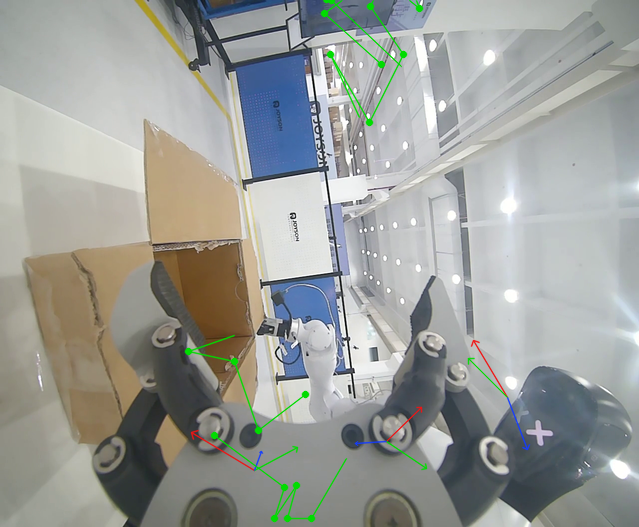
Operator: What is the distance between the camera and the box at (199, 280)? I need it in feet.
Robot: 1.8 feet.
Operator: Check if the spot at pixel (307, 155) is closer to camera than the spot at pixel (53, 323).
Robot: No.
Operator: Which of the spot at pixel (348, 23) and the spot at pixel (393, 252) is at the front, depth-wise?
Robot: The spot at pixel (348, 23).
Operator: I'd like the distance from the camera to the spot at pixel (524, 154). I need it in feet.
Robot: 11.7 feet.
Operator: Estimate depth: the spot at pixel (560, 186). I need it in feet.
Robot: 10.4 feet.
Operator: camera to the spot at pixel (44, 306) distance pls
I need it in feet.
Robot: 0.8 feet.
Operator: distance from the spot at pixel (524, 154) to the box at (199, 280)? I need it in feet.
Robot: 16.9 feet.
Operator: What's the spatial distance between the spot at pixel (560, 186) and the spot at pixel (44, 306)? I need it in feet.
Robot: 16.7 feet.
